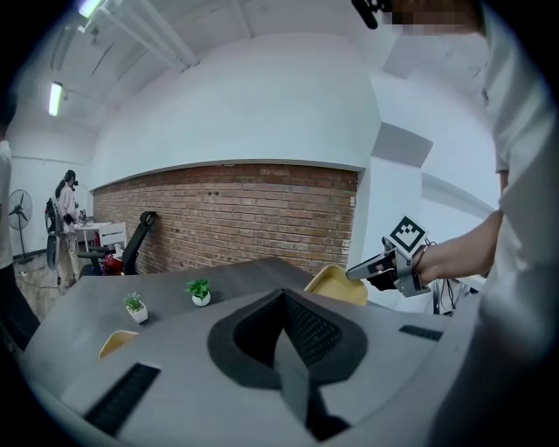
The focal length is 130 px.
**How far away from the viewer does the point at x=235, y=231 sit, in centimetres? A rough figure will do. Leave out the unit.**
101

**What is the depth value of the wider container near x=336, y=285, in centimetres? A rough figure will do. Leave out the unit.**
30

**What's the depth to the point at x=230, y=161, in centimetres? A rough figure will do. Leave out the unit.**
88

**Work out whether the point at x=197, y=222 or the point at x=363, y=199 is the more distant one.**
point at x=197, y=222

**Work out how far the point at x=311, y=116 is from the camera's viewpoint. [centimetres] A rough figure will do. Leave out the unit.**
72

**Tell me how far it is between the point at x=197, y=222 and the wider container near x=336, y=285. [centimetres] A rough figure will do. Leave out the unit.**
116

**the depth at the point at x=173, y=289, in centimetres? A rough figure will do. Leave out the unit.**
42

**Camera-to-point at x=263, y=110 range, in centimetres? A rough figure will do. Leave out the unit.**
75

